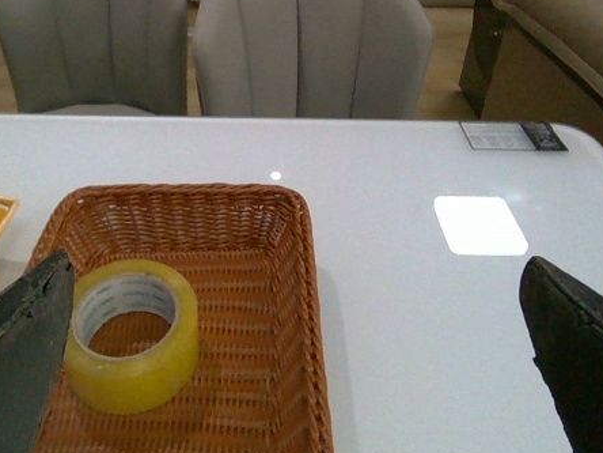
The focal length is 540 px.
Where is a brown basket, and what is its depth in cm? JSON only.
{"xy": [250, 408], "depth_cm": 41.8}
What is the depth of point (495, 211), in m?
0.658
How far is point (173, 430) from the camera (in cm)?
40.4
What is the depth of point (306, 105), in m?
1.091
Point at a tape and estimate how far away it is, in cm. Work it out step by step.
Location: (114, 384)
Edge pixels: (131, 260), (131, 412)
Size in pixels = 412 − 260 = 152 px
Real size ≈ 11.9 cm
Distance = focal length × real size ÷ size in pixels = 540 × 11.9 ÷ 152 = 42.3 cm
